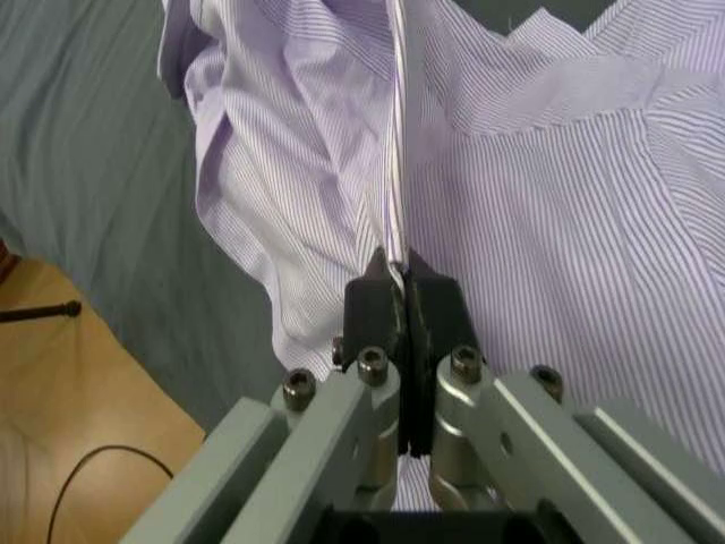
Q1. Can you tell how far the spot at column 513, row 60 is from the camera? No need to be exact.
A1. 22 centimeters

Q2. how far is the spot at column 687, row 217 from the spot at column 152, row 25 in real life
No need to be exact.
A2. 51 centimeters

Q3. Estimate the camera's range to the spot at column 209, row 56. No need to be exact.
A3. 30 centimeters

